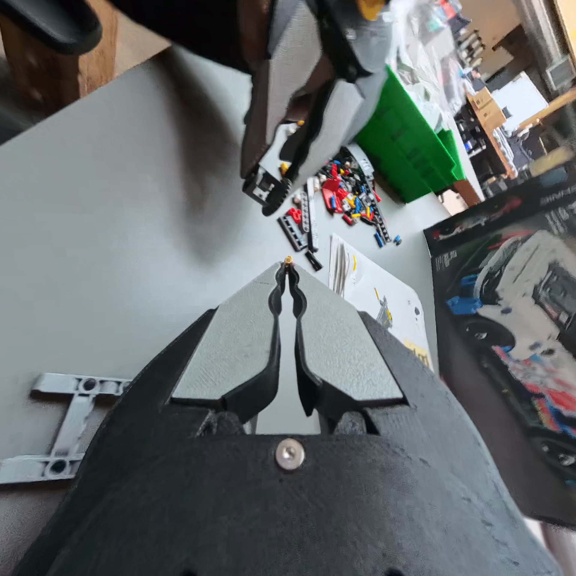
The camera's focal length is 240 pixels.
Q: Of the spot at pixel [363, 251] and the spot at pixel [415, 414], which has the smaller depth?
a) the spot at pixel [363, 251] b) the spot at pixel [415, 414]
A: b
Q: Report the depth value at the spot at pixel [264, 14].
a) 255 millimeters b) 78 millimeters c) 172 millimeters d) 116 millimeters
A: c
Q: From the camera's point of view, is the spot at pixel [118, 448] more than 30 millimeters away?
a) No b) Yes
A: b
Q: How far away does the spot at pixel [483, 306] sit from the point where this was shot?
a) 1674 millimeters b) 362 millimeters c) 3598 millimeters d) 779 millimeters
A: b
